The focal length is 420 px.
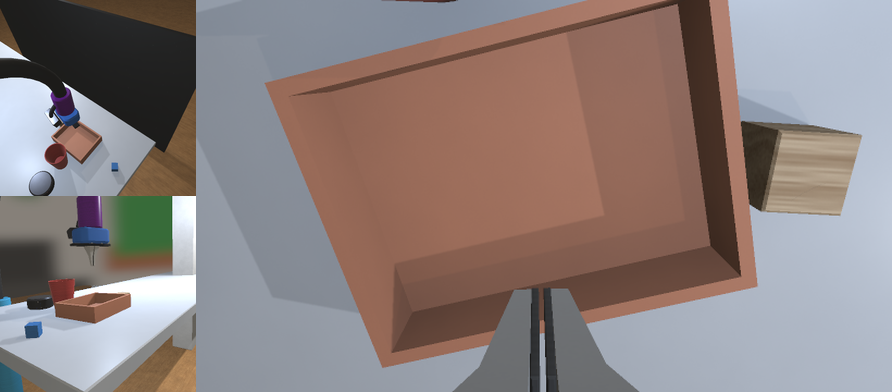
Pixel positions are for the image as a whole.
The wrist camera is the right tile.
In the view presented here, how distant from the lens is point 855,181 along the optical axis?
0.213 m

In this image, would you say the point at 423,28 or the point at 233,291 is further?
the point at 233,291

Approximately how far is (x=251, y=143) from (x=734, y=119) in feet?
0.715

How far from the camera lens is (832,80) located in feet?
0.651

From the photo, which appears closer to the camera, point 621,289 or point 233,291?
point 621,289

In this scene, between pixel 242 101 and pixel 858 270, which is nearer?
pixel 242 101

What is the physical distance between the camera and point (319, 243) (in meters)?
0.218

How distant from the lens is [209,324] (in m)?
0.230

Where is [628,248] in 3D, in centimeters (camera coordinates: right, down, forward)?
(4.3, 2.7, 21.8)

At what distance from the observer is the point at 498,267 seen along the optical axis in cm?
22.0

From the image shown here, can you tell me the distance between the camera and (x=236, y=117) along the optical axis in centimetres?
19.9

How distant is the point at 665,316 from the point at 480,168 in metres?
0.129

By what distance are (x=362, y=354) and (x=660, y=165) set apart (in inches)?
7.55

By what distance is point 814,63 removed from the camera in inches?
7.72

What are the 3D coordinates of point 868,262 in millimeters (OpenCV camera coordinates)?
(173, 36, 226)

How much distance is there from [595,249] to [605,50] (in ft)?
0.316

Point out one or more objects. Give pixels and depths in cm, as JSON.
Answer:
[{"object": "block", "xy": [798, 167], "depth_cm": 17.4}, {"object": "tray", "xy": [529, 169], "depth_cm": 20.5}]

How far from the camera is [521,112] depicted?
19.7cm
